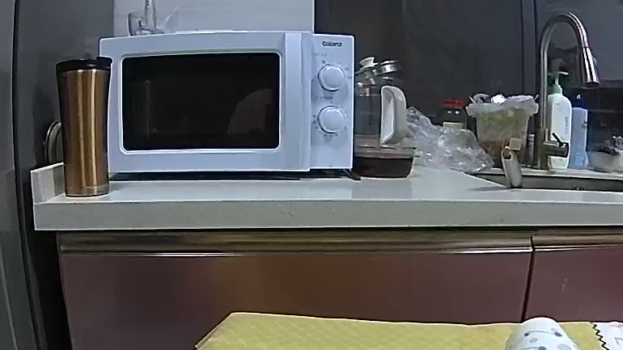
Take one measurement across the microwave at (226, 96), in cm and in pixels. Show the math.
True span ≈ 24.4 cm
Endpoints: (226, 32), (228, 172)
Span in pixels = √((228 - 226)² + (172 - 32)²) = 140 px
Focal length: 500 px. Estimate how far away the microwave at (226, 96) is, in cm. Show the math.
Distance from the camera = focal length · true span / span in pixels = 500 · 24.4 / 140 = 87.1 cm
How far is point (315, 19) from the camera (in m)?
1.164
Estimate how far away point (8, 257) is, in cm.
59.9
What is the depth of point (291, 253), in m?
0.689
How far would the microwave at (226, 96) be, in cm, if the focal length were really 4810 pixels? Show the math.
Distance from the camera = focal length · true span / span in pixels = 4810 · 24.4 / 140 = 838.3 cm
